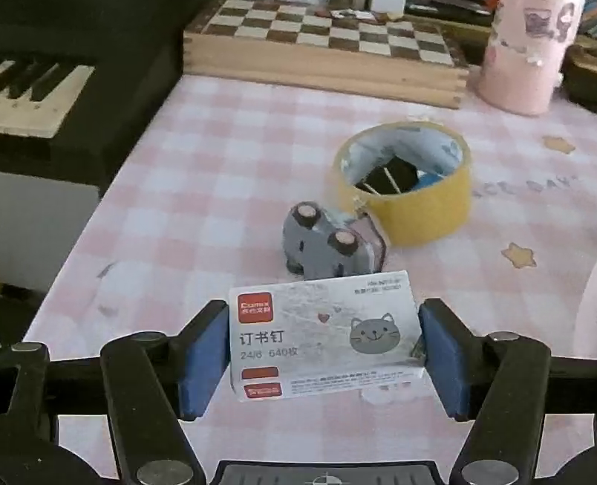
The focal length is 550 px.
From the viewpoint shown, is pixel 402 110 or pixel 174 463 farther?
pixel 402 110

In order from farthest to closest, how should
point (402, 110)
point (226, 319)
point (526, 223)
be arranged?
point (402, 110), point (526, 223), point (226, 319)

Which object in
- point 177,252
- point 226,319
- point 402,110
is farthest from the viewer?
point 402,110

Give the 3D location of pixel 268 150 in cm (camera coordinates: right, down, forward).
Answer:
(-2.5, -7.5, 44.9)

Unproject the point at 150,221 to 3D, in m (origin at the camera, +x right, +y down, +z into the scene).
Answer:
(-0.100, -0.013, 0.368)

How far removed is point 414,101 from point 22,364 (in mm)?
507

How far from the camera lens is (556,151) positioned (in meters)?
0.499

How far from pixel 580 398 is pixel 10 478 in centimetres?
9.0

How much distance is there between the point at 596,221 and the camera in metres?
0.414

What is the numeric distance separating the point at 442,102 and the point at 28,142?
1.295 ft

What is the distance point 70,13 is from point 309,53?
0.276m

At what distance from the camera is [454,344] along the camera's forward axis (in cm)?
10.8

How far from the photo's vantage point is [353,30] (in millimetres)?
561

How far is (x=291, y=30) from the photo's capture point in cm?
54.3

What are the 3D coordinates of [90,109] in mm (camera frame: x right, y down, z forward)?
(-180, -109, 443)

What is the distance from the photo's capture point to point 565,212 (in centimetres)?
42.1

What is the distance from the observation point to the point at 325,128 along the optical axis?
485 mm

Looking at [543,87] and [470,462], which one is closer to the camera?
[470,462]

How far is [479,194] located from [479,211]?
0.023 m

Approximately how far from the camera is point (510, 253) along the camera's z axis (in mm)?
375

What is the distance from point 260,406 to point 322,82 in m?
0.359

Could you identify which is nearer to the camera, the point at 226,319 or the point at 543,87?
the point at 226,319

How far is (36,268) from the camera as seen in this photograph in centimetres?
106.7
